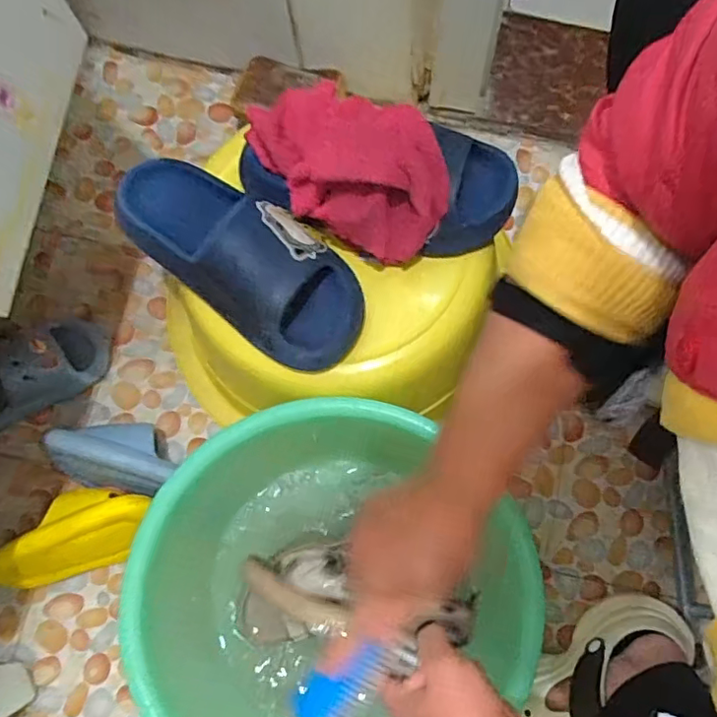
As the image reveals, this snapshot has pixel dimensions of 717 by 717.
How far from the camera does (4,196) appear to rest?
1.584 feet

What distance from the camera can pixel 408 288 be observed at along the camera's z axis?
59.0 cm

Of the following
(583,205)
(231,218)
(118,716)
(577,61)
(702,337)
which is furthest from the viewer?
(577,61)

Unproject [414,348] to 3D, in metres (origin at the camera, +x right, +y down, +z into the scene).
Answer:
(0.060, -0.008, 0.586)

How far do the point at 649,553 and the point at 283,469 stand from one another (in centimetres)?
47.2

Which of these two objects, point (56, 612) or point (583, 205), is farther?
point (56, 612)

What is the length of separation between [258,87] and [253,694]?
2.398 ft

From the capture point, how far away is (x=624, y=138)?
286mm

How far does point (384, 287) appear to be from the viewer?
585mm

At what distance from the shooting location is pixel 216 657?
0.58 metres

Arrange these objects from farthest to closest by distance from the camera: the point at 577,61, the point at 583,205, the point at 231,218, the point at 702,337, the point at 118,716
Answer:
the point at 577,61
the point at 118,716
the point at 231,218
the point at 583,205
the point at 702,337

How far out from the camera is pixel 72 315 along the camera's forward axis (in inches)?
30.36

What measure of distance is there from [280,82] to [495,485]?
0.64m

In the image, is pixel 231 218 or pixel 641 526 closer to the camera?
pixel 231 218

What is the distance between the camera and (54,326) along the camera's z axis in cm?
75.1

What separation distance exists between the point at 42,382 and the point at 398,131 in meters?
0.50

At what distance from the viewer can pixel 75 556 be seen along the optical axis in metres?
0.65

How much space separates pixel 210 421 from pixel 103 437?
124 mm

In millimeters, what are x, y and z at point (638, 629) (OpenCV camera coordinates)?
(303, 294, 547)

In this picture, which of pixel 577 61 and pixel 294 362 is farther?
pixel 577 61

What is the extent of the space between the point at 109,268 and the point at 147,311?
0.253ft

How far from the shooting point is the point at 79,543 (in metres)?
0.64

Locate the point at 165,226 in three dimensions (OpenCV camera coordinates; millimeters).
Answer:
(-177, -119, 568)
